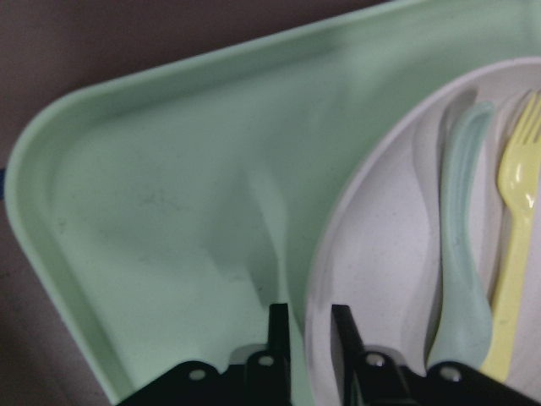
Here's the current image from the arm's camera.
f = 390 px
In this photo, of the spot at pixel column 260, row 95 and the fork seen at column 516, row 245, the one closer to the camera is the spot at pixel column 260, row 95.
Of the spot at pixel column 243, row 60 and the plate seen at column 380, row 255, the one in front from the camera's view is the spot at pixel column 243, row 60.
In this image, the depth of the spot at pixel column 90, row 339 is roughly 14 centimeters.
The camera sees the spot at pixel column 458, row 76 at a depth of 18 centimeters.
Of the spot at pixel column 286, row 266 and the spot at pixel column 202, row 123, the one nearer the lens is the spot at pixel column 202, row 123.
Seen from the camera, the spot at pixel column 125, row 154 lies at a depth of 13 centimeters.
